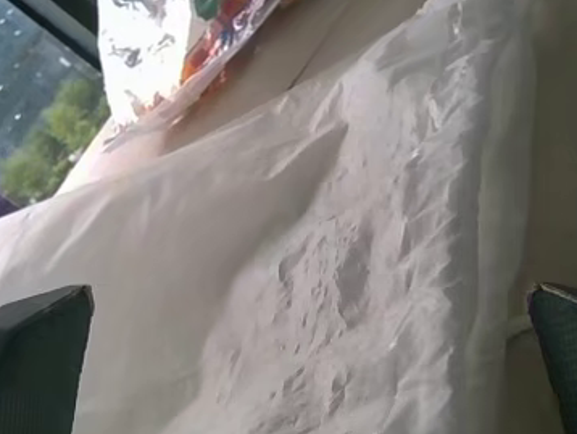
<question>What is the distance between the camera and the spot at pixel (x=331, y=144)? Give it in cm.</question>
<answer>19.2 cm</answer>
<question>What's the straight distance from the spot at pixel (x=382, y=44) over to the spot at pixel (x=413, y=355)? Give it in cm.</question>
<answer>12.6 cm</answer>
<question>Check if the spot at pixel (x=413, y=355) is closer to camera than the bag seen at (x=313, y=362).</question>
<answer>yes</answer>
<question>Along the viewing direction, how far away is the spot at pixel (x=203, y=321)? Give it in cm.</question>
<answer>18.0 cm</answer>
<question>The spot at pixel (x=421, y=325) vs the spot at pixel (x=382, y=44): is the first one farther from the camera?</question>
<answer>no</answer>
